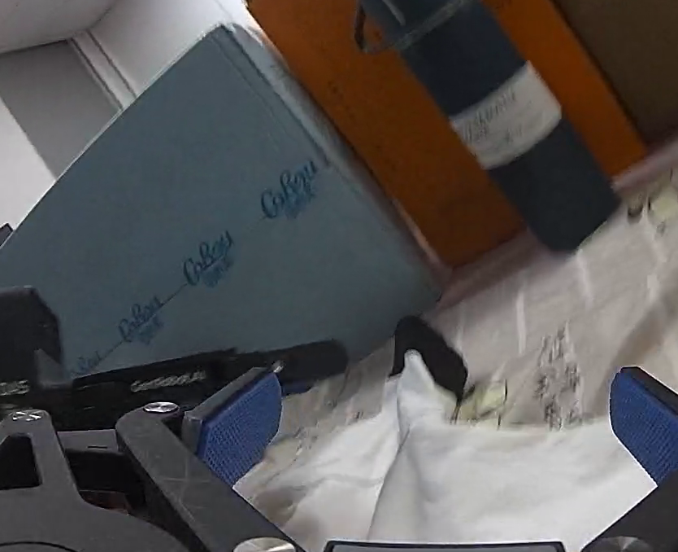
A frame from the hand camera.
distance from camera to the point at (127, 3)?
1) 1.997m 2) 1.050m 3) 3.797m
3
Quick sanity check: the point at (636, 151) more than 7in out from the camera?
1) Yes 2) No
1
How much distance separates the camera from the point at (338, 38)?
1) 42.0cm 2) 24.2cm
1
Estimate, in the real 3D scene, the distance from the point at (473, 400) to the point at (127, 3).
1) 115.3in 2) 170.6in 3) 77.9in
2
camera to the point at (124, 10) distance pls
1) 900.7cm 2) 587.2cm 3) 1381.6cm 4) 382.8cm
4
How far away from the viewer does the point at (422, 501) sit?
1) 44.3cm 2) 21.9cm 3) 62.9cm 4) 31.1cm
2
